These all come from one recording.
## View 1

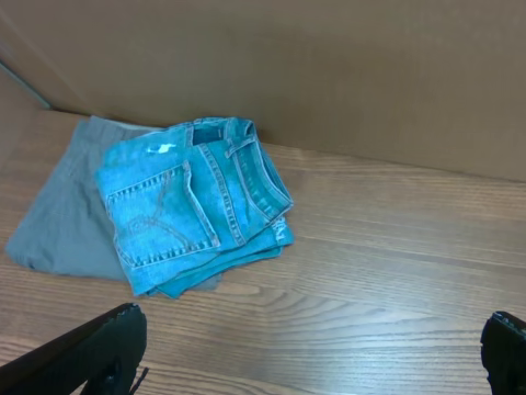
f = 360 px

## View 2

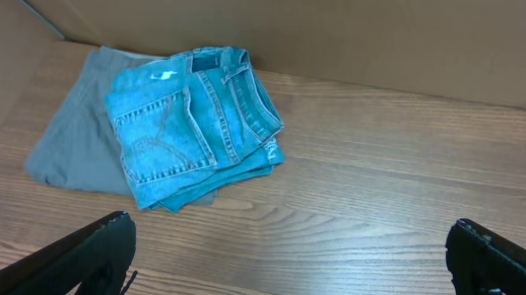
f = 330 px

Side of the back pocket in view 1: left.
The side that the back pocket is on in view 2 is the left.
